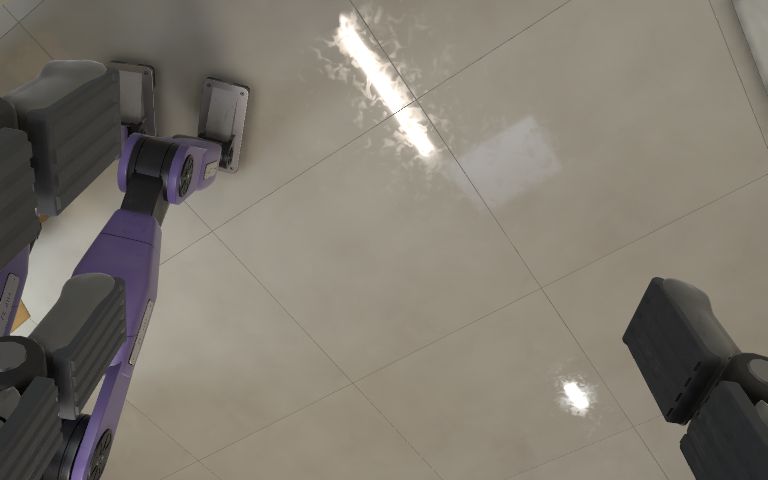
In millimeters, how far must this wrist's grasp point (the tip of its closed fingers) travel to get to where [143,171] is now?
839

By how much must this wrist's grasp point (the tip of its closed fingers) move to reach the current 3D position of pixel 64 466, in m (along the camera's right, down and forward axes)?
(-0.395, 0.273, 0.613)

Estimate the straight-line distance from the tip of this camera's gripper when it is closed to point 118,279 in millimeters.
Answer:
68

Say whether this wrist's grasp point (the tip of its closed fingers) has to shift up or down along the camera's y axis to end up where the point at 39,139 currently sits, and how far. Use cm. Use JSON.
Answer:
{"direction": "up", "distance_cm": 2.3}

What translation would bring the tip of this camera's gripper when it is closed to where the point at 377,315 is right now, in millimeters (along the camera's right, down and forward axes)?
(-19, 196, 1510)

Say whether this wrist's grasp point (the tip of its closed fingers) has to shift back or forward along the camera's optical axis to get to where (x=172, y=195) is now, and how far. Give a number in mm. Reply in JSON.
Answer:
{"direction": "forward", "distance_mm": 771}

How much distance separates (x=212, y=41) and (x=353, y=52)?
0.30 metres

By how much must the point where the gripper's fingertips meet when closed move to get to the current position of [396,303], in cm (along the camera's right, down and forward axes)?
(3.2, 16.2, 148.9)

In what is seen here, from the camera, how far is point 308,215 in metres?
1.52

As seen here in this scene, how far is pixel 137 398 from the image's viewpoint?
6.016 feet

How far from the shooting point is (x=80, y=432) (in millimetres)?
787

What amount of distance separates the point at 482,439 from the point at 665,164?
971 mm

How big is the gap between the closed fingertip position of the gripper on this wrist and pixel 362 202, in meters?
1.35

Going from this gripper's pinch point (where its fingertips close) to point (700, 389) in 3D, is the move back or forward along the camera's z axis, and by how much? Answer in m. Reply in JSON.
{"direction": "back", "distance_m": 0.021}

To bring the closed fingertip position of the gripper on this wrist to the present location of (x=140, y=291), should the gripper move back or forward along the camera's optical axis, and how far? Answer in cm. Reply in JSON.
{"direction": "forward", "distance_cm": 68.9}

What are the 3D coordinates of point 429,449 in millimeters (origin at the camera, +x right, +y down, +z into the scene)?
(140, 646, 1919)

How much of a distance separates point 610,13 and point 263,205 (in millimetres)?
875

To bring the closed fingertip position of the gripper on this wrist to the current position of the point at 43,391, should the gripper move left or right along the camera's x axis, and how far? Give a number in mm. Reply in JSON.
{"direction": "left", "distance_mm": 68}

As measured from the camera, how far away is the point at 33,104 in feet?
0.35

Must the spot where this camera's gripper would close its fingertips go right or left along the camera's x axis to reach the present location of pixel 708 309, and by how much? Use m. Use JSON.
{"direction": "right", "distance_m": 0.074}
